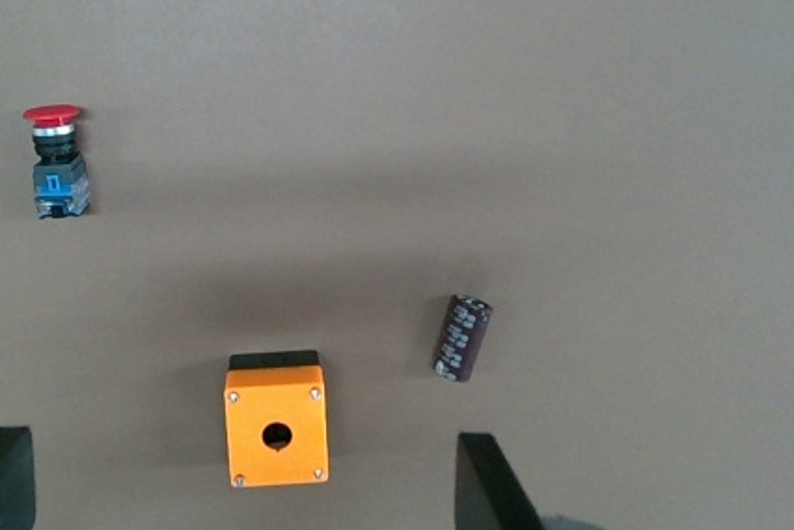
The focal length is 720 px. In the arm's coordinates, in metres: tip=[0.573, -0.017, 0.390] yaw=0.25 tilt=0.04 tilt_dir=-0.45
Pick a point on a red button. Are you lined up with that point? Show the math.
Red button: at (53, 157)
Going straight down, the gripper lands at: (266, 194)
Offset right in the picture ≈ -0.150 m
Offset up in the picture ≈ 0.034 m
Picture right, in the arm's axes = (cos(yaw), sin(yaw)) = (cos(0.25), sin(0.25)) = (0.969, 0.247)
Picture up, in the arm's axes = (-sin(yaw), cos(yaw)) = (-0.247, 0.969)
Move = offset right × picture right + offset up × picture up = -0.150 × (0.969, 0.247) + 0.034 × (-0.247, 0.969) = (-0.154, -0.004) m
New position = tip + move = (0.573, -0.017) + (-0.154, -0.004) = (0.419, -0.021) m
Length of the move = √((-0.154)² + (-0.004)²) = 0.154 m
Lined up (within 0.02 m)? 0.154 ≥ 0.02, so no
